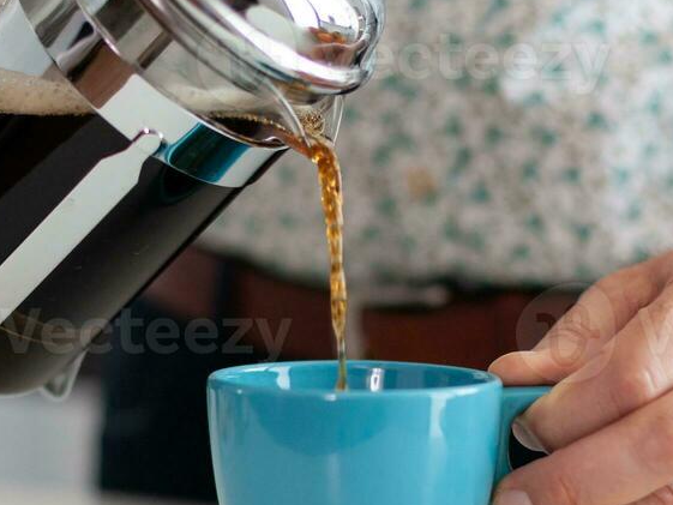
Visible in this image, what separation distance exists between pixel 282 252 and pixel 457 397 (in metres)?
0.42

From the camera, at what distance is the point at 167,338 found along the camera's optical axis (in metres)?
1.00

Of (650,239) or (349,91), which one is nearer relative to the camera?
(349,91)

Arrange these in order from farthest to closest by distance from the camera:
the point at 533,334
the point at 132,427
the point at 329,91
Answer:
the point at 132,427 > the point at 533,334 > the point at 329,91

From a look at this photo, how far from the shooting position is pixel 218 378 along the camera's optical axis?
21.3 inches

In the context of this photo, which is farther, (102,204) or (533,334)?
(533,334)

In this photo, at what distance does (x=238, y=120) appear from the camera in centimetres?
54

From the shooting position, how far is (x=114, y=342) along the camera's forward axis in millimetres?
1057

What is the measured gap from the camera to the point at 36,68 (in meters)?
0.57

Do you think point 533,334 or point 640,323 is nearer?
point 640,323

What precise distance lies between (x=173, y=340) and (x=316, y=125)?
0.47m

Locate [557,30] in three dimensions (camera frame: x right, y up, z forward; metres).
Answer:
(0.12, 0.12, 0.89)

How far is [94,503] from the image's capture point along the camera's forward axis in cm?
90

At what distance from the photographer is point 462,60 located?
91 centimetres

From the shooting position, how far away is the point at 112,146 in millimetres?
552

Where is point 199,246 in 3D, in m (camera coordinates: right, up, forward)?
(-0.08, 0.00, 0.97)

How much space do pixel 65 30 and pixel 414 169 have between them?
0.40m

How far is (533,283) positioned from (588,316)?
1.00ft

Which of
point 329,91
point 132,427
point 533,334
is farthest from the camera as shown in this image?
point 132,427

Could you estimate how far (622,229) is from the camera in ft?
2.92

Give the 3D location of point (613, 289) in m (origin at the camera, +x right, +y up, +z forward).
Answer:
(0.10, -0.01, 0.62)

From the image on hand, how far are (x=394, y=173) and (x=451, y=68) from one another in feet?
0.22

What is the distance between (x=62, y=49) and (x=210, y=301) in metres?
0.43
